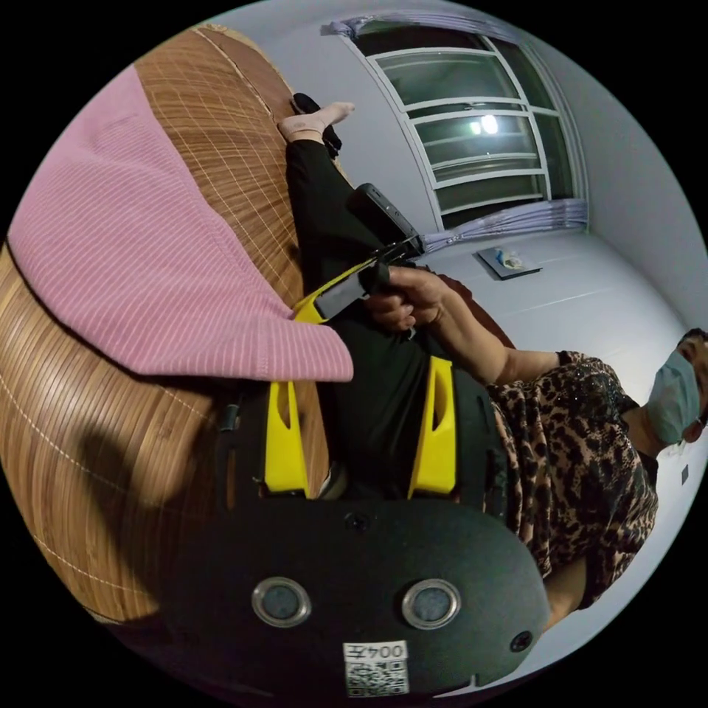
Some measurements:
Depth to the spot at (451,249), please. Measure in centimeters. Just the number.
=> 193.6
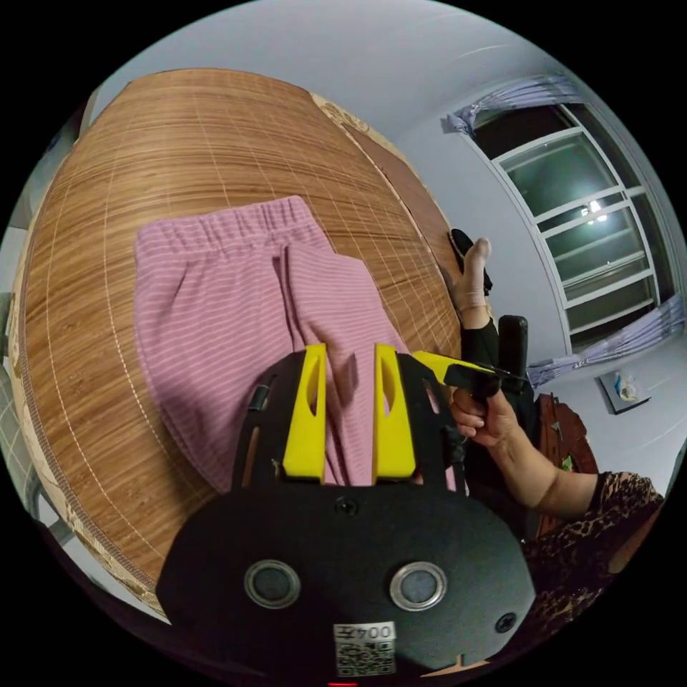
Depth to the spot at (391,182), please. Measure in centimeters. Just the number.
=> 52.8
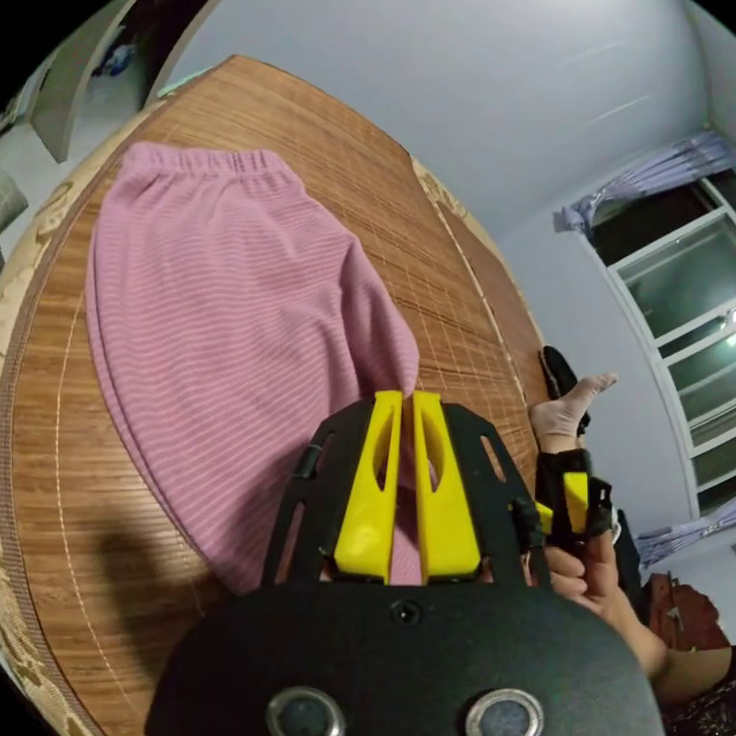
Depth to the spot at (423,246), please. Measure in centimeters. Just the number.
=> 55.6
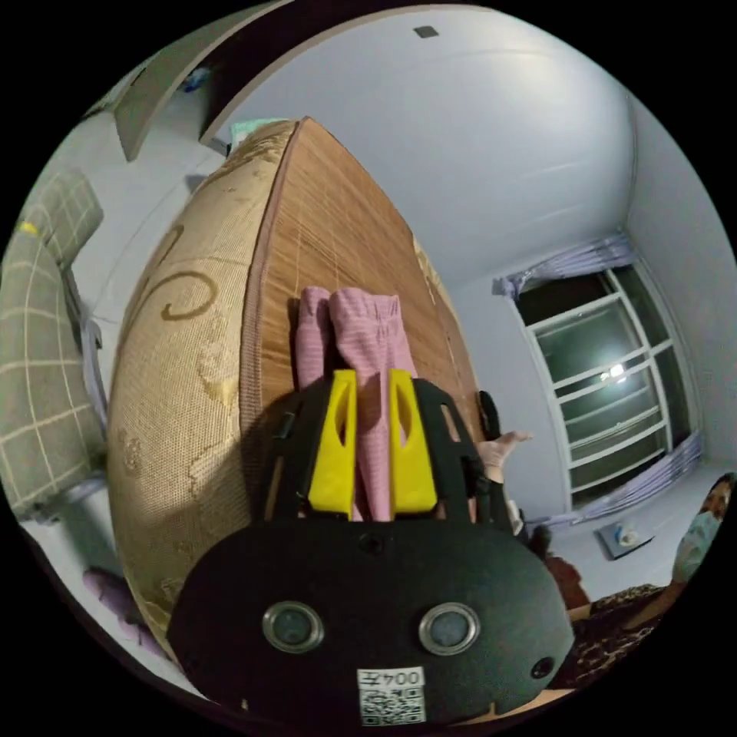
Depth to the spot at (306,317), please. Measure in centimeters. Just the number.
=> 17.4
